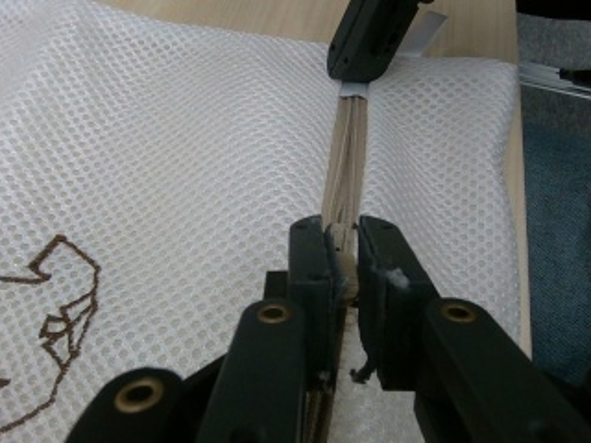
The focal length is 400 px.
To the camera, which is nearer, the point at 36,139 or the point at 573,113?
the point at 36,139

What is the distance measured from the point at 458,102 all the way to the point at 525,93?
3.565 ft

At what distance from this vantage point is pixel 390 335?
0.074 metres

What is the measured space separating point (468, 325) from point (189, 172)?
0.411 ft

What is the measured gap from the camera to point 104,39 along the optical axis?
192 mm

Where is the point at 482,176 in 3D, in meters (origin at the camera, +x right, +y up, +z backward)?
(0.073, 0.018, -0.153)

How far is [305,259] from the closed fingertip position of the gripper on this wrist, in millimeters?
30

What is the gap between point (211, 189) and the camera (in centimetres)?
15.8

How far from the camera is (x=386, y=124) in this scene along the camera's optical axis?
0.172 metres

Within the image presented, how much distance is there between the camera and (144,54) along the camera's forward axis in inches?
7.53

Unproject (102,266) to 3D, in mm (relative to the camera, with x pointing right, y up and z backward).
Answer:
(-67, -16, -141)

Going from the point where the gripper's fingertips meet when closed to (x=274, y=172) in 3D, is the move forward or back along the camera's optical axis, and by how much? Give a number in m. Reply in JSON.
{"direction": "forward", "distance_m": 0.050}

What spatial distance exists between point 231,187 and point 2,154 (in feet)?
0.297

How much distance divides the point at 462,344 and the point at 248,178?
115 millimetres

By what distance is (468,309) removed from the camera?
68mm

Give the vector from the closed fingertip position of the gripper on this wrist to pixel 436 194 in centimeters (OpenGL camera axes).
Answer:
(4.1, 1.7, -4.1)

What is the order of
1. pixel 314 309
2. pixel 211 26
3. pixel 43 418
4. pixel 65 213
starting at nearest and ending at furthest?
pixel 314 309
pixel 43 418
pixel 65 213
pixel 211 26

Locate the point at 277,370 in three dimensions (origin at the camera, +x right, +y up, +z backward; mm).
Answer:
(-2, -21, -57)

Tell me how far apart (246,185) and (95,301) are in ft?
0.221

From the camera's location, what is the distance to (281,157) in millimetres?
165

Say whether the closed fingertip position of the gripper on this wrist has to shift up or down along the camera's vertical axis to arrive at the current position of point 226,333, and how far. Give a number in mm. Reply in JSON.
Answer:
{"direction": "down", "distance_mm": 30}

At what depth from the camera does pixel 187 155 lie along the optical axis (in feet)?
0.541

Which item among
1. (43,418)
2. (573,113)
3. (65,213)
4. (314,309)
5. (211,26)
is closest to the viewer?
(314,309)

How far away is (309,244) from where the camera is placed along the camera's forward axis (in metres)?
0.092

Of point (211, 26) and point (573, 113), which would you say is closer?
point (211, 26)

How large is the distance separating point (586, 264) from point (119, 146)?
244mm

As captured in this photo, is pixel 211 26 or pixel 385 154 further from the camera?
pixel 211 26
